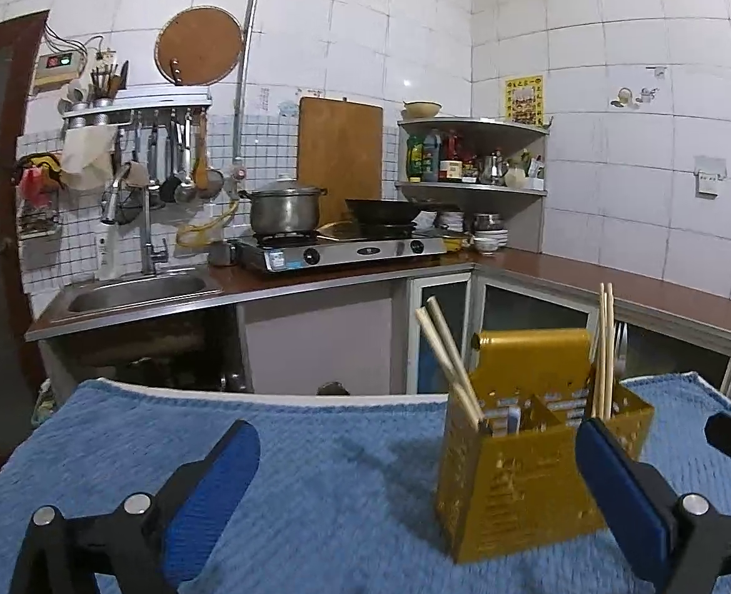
Q1. Tell me the distance from the viewpoint to the pot at <284, 211>.
A1. ~1.2 meters.

Q2. Tell me the distance from the viewpoint to the yellow perforated utensil holder at <515, 480>.
A2. ~0.2 meters.

Q3. Tell me the distance from the viewpoint to the blue towel at <301, 533>.
A3. ~0.3 meters.

Q4. Tell me the distance from the viewpoint to the sink at <134, 289>.
A4. ~1.1 meters.

Q5. Tell me the distance from the viewpoint to point <246, 256>.
A5. ~1.3 meters.

Q6. Tell me the distance from the viewpoint to point <195, 29>.
A6. ~1.2 meters.

Q7. How far from the camera would you say point <287, 1> is?
A7. ~1.3 meters.

Q8. I need to know: is point <608, 146> over 0.8 meters from the camera?
A8. Yes.

